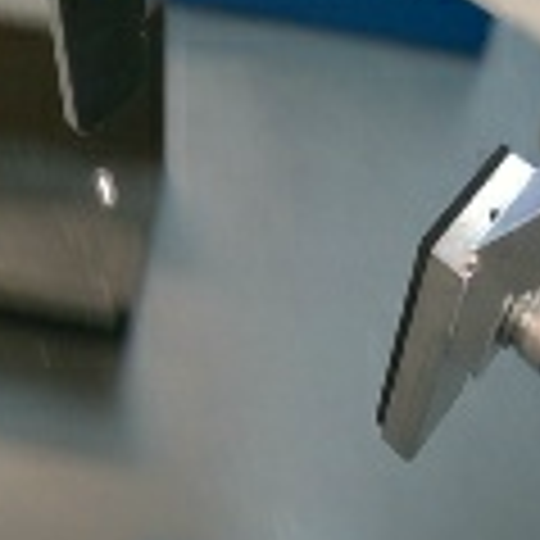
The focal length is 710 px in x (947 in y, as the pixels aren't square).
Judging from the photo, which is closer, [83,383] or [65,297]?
[65,297]

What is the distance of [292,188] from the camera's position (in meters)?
0.36

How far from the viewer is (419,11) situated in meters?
0.42

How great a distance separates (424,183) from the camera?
36.9 cm

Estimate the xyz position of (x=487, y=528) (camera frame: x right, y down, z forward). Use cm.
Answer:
(8.2, 7.4, 26.9)

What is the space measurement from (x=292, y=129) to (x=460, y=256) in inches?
10.73

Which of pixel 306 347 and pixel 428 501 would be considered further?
pixel 306 347

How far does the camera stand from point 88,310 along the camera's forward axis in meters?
0.26

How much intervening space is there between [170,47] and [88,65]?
26.0 cm

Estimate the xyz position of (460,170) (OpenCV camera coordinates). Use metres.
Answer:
(0.097, -0.037, 0.378)

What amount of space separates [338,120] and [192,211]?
96 millimetres

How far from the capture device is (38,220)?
314mm

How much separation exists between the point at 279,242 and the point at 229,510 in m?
0.11

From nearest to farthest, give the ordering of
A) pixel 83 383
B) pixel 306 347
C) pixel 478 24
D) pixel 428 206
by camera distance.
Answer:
pixel 83 383 → pixel 306 347 → pixel 428 206 → pixel 478 24

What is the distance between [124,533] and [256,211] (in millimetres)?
141

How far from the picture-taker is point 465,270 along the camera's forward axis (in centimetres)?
11.2

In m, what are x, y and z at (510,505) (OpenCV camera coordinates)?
(0.092, 0.069, 0.275)

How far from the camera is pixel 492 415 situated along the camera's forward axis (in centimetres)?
29.7

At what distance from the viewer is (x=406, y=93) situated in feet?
1.34

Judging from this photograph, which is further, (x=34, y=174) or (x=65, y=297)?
(x=34, y=174)

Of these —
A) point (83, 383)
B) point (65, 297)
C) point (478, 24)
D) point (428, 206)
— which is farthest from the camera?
point (478, 24)

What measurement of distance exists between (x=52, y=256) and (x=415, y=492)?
16.9 centimetres

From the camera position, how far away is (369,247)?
1.118 ft
